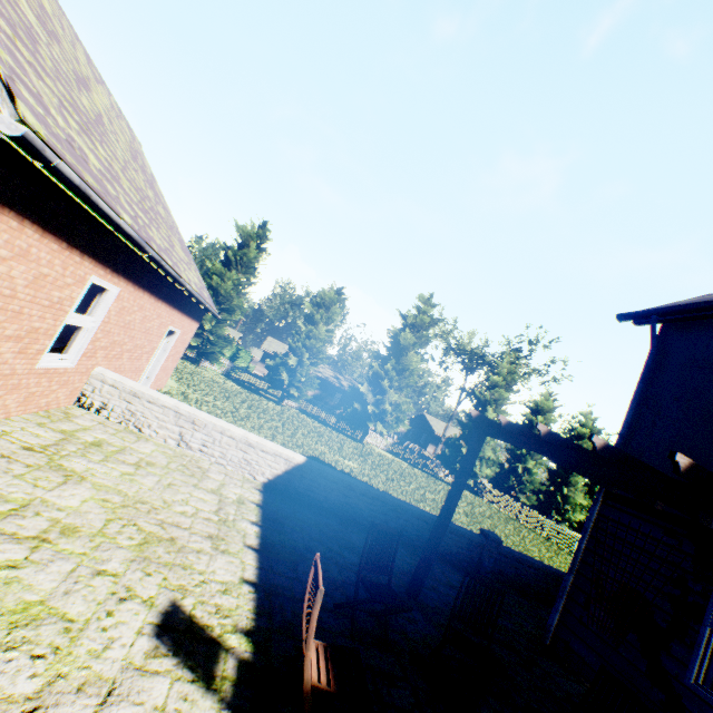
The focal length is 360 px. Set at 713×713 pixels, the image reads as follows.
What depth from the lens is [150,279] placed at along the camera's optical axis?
24.5 feet

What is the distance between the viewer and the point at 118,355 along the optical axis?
7.84 meters

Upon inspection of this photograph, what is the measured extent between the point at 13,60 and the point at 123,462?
4.99m

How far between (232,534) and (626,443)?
7409mm

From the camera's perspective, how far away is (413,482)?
63.7 feet

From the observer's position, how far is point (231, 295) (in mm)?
26062

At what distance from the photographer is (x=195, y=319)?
1242 cm

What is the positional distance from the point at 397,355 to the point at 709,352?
23490mm

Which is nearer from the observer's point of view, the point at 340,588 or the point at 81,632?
the point at 81,632

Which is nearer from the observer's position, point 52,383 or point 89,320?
point 52,383

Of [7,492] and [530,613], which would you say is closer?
[7,492]

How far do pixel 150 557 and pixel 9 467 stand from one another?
2.05 meters

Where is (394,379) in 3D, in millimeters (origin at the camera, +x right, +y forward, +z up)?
(3110, 28844, -1848)

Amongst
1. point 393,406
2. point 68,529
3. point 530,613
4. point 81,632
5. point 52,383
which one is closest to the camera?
point 81,632

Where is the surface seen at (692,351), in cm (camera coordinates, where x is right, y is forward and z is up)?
(635, 674, 9)

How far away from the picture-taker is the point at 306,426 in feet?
72.8

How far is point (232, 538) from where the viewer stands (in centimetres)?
493

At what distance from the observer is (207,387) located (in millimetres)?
18438

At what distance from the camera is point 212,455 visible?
7.54 metres

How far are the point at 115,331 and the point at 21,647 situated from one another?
5.95 metres

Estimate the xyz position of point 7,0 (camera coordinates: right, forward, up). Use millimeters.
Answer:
(-4022, 4105, 4099)

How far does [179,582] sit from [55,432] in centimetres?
356

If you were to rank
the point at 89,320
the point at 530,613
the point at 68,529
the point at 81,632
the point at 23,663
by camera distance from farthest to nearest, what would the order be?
the point at 530,613, the point at 89,320, the point at 68,529, the point at 81,632, the point at 23,663
